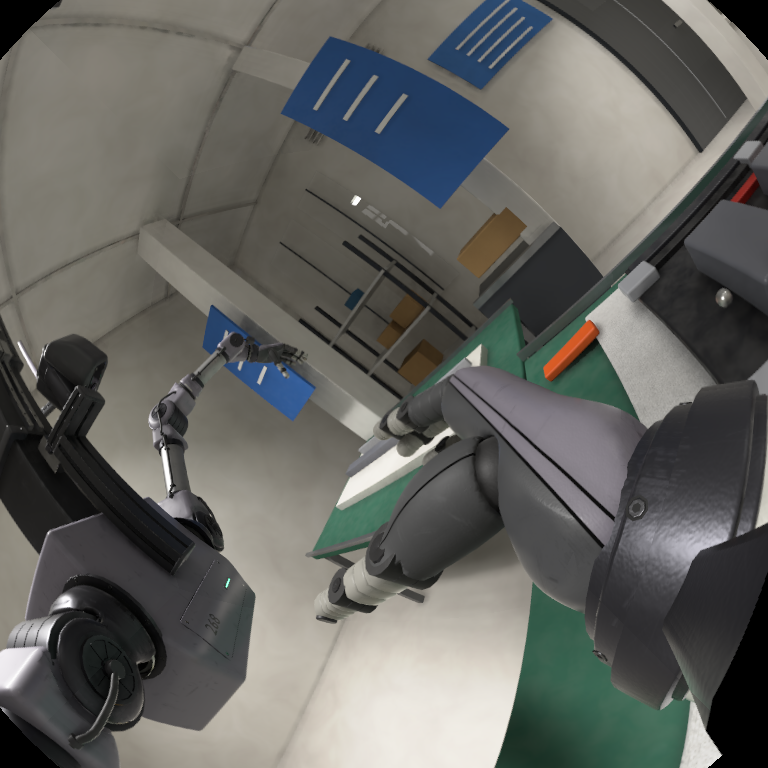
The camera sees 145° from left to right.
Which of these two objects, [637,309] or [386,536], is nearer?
[386,536]

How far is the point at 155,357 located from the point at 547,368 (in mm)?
3107

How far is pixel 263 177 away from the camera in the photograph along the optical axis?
2.773 metres

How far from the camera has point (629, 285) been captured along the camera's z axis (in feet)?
1.450

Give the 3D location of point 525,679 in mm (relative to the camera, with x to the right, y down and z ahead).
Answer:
(188, 393, 232)

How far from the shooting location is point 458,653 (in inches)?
40.45

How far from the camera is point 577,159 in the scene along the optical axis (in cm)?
182.9

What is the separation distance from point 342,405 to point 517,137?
2816 millimetres

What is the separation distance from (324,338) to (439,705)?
122.60 inches

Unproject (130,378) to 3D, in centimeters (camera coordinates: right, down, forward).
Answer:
(-230.5, -5.0, 207.8)

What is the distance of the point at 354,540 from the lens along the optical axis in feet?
3.518

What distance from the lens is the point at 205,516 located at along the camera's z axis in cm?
48.3

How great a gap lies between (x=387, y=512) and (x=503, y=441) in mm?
1098

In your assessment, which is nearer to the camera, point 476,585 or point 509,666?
point 509,666

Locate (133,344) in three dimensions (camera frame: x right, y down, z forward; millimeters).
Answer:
(-2459, -388, 2243)

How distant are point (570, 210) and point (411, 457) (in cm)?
273.3

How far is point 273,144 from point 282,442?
3176 mm

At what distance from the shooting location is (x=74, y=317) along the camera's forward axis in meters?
1.555

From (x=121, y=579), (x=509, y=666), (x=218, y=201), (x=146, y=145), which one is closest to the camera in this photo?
(x=121, y=579)

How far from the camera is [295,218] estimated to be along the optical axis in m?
3.055

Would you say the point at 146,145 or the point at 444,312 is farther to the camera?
the point at 444,312

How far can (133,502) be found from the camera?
0.283 meters

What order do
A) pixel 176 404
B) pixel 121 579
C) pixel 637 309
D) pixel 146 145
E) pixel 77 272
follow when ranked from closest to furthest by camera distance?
pixel 121 579 → pixel 637 309 → pixel 176 404 → pixel 146 145 → pixel 77 272
